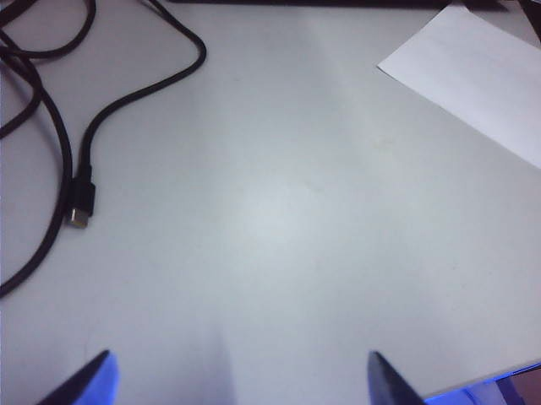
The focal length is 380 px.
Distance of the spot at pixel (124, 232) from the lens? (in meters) 0.179
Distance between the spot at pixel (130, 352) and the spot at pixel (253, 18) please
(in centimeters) 26.7
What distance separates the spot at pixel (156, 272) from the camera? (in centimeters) 17.1
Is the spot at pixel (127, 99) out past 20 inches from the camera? No.
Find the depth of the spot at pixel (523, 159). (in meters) 0.286
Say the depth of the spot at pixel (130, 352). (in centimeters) 15.0
